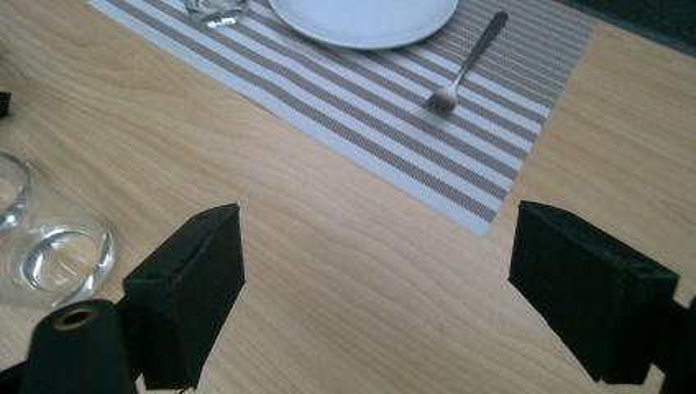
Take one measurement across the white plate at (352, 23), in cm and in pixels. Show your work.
True span ~ 14.9 cm
Opposite edges: (288, 24), (444, 24)
Span in the image = 444 - 288 = 156 px
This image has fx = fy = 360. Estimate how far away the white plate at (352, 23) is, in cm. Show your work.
Depth = focal length * true span / span in the image = 360 * 14.9 / 156 = 34.4 cm
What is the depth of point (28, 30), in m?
0.345
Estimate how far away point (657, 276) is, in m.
0.062
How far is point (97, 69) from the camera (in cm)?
32.5
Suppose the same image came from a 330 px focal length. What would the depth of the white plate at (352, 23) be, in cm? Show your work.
Depth = focal length * true span / span in the image = 330 * 14.9 / 156 = 31.5 cm
